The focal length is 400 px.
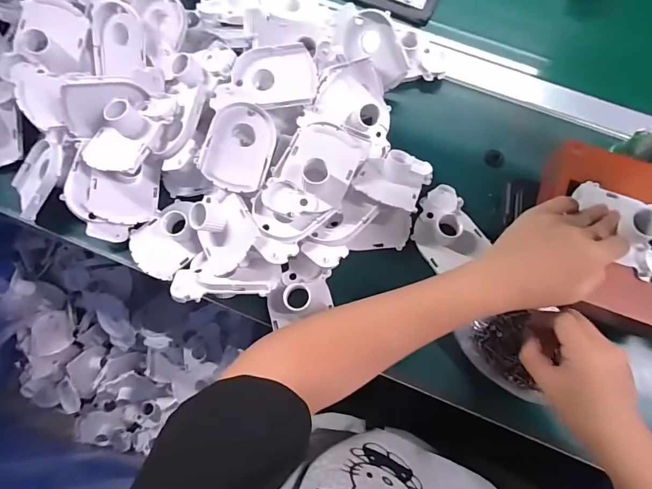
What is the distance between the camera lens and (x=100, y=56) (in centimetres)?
45.5

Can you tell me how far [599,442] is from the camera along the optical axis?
1.017ft

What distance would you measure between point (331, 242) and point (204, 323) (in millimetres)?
385

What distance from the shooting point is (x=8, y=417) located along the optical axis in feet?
2.340

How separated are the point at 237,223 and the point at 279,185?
54 mm

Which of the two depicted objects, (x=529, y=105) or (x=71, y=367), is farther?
(x=71, y=367)

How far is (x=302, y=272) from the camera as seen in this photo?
42.0 centimetres

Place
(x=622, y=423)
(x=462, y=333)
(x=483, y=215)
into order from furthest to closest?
(x=483, y=215)
(x=462, y=333)
(x=622, y=423)

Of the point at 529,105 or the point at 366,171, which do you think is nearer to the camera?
the point at 366,171

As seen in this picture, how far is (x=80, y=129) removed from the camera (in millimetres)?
417

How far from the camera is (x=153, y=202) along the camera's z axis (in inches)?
17.28

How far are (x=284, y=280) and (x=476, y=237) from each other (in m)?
0.207

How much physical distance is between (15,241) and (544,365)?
2.634 feet

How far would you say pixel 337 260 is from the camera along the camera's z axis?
38.2 centimetres

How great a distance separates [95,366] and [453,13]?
2.865ft

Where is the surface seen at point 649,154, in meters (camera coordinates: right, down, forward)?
(0.317, -0.088, 0.395)

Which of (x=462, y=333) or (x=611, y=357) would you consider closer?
(x=611, y=357)

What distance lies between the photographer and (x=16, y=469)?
67.8 centimetres

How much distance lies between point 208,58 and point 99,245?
0.236 meters

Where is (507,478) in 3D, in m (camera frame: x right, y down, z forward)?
(0.209, 0.270, 0.464)

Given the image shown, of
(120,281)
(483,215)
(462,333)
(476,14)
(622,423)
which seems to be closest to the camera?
(622,423)

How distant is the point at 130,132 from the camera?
1.342ft

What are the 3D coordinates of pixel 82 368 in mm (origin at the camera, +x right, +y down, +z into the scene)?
(-446, 227, 736)
